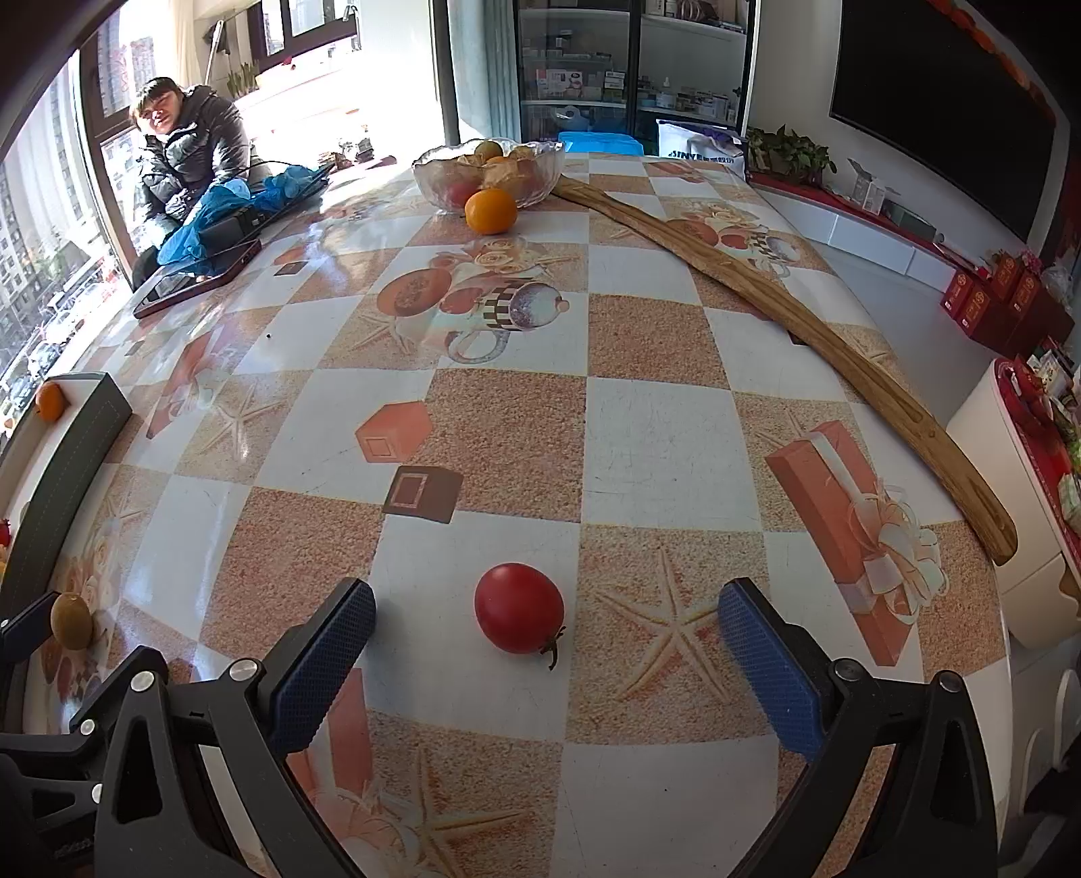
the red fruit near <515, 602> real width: 23 mm
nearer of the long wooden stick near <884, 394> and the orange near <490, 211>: the long wooden stick
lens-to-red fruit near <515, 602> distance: 96 mm
